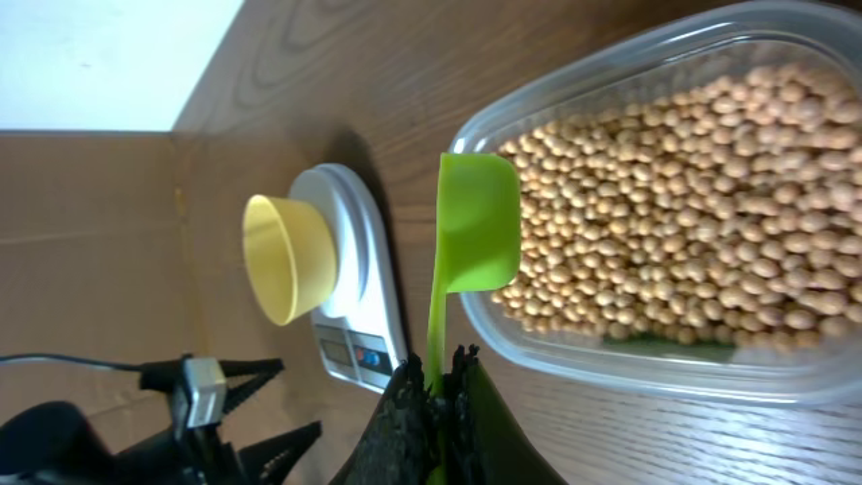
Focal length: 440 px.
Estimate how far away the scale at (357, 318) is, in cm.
42.1
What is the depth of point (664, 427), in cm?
22.3
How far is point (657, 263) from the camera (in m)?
0.17
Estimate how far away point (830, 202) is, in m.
0.13
